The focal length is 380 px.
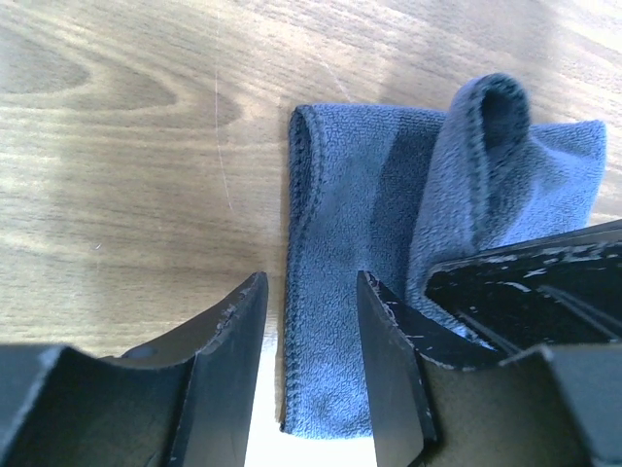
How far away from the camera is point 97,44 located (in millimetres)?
123

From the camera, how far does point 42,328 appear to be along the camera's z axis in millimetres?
128

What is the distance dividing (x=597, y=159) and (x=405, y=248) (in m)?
0.11

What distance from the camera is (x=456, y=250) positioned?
0.437 ft

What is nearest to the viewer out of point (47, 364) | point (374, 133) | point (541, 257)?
point (47, 364)

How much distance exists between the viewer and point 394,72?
163mm

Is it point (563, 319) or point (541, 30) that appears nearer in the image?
point (563, 319)

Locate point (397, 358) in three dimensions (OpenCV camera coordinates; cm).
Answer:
(1.7, 2.6, 8.0)

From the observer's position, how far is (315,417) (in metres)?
0.16

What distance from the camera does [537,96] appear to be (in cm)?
19.3

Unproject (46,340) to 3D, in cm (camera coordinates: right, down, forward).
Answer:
(-9.2, 3.5, 12.8)

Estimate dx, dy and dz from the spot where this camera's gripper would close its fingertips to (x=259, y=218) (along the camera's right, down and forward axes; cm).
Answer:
(-2.0, -2.5, 0.1)

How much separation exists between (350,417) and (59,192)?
0.481 feet

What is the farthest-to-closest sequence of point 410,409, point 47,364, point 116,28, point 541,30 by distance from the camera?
point 541,30 > point 116,28 > point 410,409 > point 47,364

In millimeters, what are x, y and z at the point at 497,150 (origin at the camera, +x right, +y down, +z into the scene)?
(79, -37, 163)

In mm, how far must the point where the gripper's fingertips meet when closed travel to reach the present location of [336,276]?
15

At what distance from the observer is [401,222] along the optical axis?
16.5cm

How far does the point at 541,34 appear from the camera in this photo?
0.19m

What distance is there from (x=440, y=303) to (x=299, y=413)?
0.257 feet

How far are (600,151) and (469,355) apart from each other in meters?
0.18

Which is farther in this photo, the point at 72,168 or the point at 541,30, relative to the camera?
the point at 541,30

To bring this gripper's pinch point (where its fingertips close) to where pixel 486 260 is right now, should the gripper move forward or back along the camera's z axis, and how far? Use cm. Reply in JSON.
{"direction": "back", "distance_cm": 3.3}

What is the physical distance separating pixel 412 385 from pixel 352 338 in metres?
0.10

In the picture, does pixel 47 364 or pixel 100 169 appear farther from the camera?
pixel 100 169

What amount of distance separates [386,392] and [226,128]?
0.344ft

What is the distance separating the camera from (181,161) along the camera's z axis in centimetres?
13.7

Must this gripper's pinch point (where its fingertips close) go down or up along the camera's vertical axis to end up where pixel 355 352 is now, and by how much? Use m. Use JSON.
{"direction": "down", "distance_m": 0.033}
